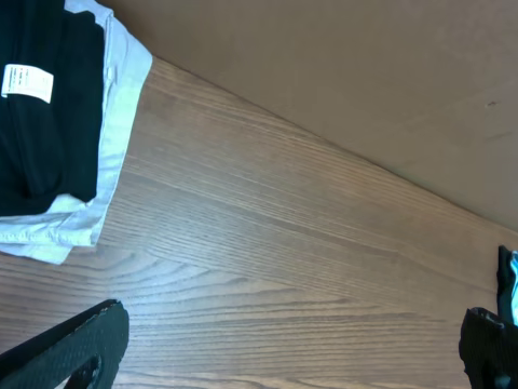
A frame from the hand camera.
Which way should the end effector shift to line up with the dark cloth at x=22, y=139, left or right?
The side of the gripper that the dark cloth at x=22, y=139 is on is the left.

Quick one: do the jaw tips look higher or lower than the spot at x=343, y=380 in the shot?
In the shot, the jaw tips appear higher than the spot at x=343, y=380.

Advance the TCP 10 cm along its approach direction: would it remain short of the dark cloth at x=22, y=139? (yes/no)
yes

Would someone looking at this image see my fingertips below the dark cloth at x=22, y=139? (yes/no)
Yes.

